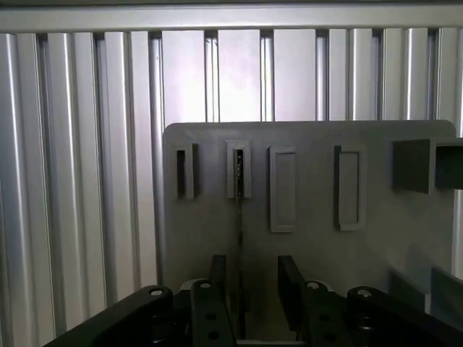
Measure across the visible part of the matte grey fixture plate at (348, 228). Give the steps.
Actual span ≈ 20.9 cm
Edges: (162, 231), (451, 228)
Span in the image = √((451 - 162)² + (231 - 228)²) = 289 px
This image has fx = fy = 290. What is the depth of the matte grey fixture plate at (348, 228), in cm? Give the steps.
Depth = focal length · actual span / span in the image = 290 · 20.9 / 289 = 21.0 cm
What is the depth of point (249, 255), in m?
0.203
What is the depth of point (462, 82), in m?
0.206
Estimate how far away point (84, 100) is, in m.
0.203
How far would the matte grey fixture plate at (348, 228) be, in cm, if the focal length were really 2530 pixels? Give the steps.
Depth = focal length · actual span / span in the image = 2530 · 20.9 / 289 = 183.0 cm
